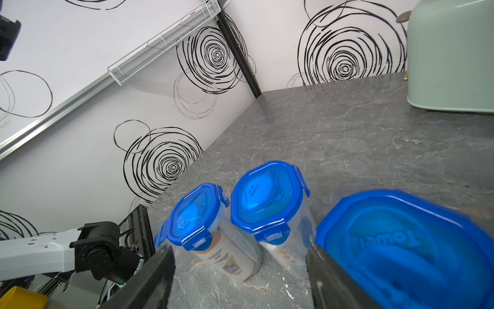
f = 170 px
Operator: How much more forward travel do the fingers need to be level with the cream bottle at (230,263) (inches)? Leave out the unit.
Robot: 3.9
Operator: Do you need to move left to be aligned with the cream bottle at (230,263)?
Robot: Yes
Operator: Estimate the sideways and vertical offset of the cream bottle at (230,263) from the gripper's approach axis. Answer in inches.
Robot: left: 0.7, then down: 6.4
